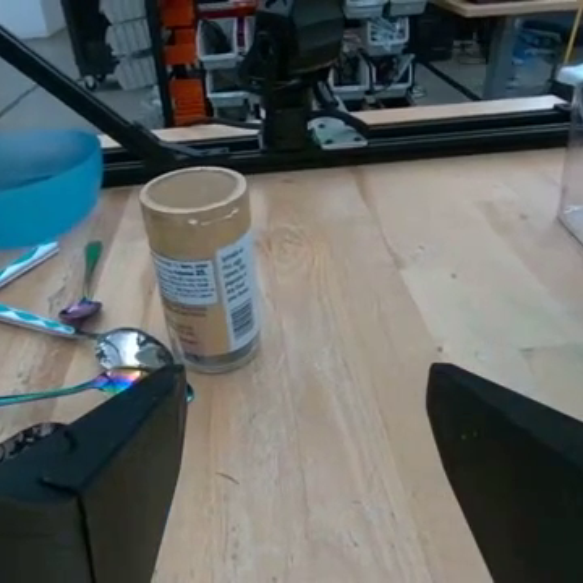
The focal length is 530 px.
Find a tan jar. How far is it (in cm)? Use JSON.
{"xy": [201, 266], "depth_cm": 27.2}
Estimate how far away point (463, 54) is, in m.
3.582
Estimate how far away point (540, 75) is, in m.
2.645
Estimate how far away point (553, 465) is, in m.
0.068
